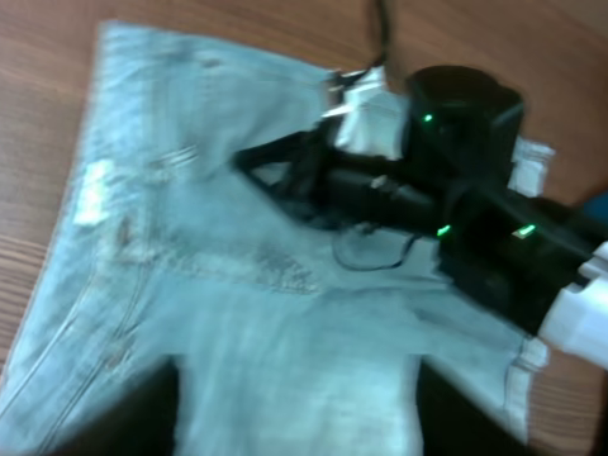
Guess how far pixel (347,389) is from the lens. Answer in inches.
Roughly 15.9 in
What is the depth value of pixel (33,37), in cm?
Roughly 33.6 cm
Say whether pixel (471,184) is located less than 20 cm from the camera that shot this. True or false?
False
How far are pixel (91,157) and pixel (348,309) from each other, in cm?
Roughly 27.4 cm
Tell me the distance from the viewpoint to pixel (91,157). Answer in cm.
Roughly 34.1 cm
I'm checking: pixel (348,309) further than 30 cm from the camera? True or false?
True
